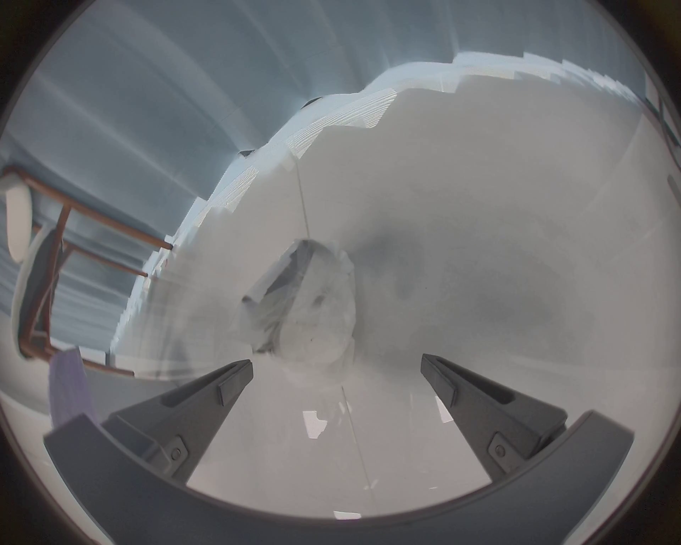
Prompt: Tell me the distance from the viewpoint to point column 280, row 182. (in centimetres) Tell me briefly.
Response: From the lens, point column 280, row 182 is about 26.0 cm away.

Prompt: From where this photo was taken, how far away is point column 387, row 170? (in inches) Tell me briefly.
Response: The range from the camera to point column 387, row 170 is 7.0 in.

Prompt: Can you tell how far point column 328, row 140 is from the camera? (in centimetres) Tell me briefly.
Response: The range from the camera to point column 328, row 140 is 24.3 cm.

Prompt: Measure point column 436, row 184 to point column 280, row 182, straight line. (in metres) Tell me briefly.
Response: A string stretched from point column 436, row 184 to point column 280, row 182 would measure 0.220 m.

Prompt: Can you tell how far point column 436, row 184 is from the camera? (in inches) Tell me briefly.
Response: The distance from the camera to point column 436, row 184 is 5.9 in.

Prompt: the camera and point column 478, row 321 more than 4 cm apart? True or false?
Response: true

